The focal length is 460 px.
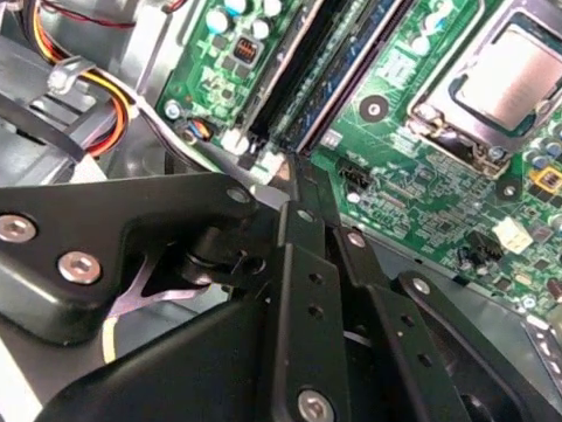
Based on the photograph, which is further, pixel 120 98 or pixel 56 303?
pixel 120 98

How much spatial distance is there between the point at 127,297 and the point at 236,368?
35 mm

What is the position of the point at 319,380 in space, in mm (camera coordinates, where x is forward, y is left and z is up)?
(70, -6, -26)

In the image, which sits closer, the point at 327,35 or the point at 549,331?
the point at 327,35

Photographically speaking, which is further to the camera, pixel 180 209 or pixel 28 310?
pixel 180 209

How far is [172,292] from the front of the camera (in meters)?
0.108

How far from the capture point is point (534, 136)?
0.195 meters

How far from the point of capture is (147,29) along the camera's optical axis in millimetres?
186

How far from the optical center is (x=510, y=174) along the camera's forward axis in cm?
20.9

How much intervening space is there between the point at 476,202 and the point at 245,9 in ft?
0.439

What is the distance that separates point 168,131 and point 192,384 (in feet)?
0.471

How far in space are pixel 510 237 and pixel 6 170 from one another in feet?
0.664

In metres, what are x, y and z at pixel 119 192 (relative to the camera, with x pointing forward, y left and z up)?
(0.096, 0.034, 0.004)

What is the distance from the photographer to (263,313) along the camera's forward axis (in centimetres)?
8.9

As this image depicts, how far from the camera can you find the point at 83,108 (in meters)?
0.202

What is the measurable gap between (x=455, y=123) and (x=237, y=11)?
0.322 feet

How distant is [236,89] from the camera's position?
19.4cm

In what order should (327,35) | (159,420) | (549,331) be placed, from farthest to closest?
(549,331)
(327,35)
(159,420)

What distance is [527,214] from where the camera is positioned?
220 millimetres

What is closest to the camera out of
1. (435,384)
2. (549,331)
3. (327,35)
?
(435,384)

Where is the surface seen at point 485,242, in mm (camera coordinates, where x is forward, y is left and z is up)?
(223, -97, -15)

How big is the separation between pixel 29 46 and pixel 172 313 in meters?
0.159

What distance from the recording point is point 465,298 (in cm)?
24.5
